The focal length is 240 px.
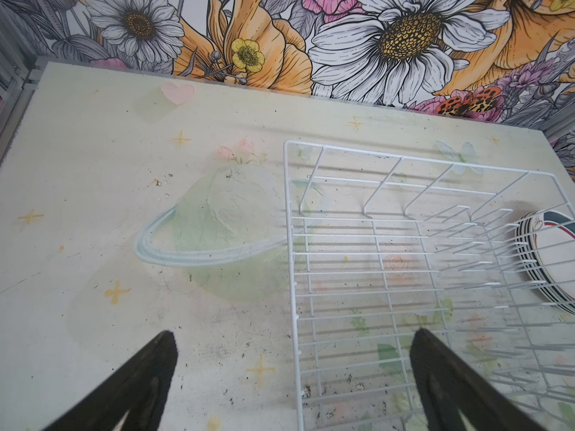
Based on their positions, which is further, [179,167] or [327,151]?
[327,151]

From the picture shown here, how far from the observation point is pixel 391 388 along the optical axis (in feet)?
1.011

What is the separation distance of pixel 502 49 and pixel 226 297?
65.0 centimetres

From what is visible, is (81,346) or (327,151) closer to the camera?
(81,346)

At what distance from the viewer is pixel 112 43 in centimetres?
39.8

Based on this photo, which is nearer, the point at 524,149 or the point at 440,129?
the point at 440,129

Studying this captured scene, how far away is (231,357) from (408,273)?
27.8 cm

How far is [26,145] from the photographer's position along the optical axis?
1.074 ft

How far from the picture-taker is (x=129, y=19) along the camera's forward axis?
36.9 cm

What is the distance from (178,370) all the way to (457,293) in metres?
0.406

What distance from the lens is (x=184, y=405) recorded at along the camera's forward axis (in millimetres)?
261

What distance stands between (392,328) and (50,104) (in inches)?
22.49

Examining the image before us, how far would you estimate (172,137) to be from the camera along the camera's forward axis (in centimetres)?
37.9

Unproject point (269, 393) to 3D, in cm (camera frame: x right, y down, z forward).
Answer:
(-2.0, 18.7, 28.0)

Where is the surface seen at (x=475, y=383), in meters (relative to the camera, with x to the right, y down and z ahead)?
(0.054, 0.045, 0.069)

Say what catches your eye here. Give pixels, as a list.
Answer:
- plates (571, 268)

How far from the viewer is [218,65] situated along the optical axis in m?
0.442

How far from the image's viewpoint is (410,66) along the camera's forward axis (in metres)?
0.467
